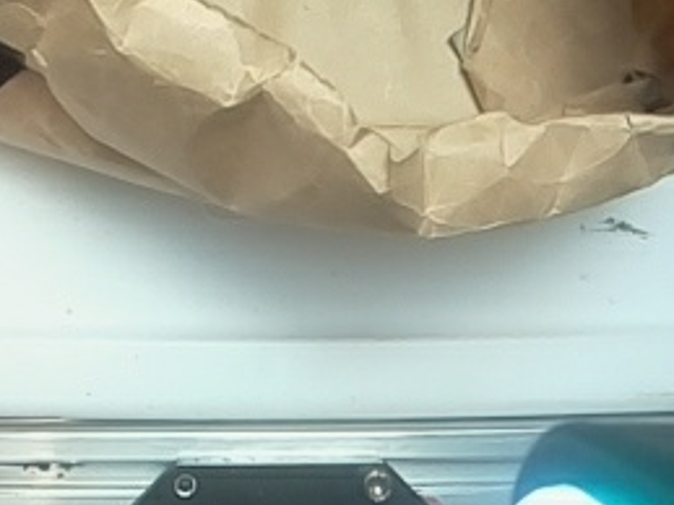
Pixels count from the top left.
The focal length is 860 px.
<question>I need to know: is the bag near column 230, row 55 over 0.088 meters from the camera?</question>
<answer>Yes.</answer>
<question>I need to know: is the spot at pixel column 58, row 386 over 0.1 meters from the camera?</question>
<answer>Yes.</answer>
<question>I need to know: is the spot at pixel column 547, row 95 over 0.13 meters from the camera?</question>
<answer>Yes.</answer>
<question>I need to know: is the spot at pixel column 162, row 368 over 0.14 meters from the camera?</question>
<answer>Yes.</answer>
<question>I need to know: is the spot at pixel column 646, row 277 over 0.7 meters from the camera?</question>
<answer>No.</answer>
